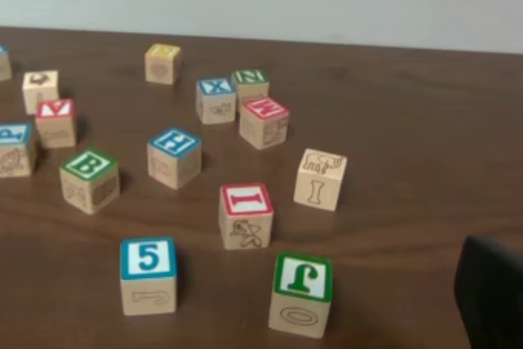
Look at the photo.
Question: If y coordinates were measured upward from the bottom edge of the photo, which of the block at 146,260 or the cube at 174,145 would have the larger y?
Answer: the cube

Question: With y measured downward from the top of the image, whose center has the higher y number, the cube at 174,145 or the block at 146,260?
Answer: the block

